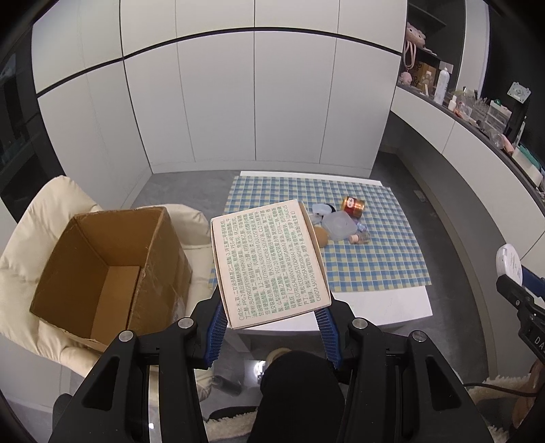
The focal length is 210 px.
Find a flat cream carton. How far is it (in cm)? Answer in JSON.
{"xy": [268, 260], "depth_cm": 8.6}
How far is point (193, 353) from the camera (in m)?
0.064
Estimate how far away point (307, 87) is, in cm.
105.0
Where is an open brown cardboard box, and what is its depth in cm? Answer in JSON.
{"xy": [112, 269], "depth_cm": 49.4}
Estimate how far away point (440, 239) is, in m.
1.141
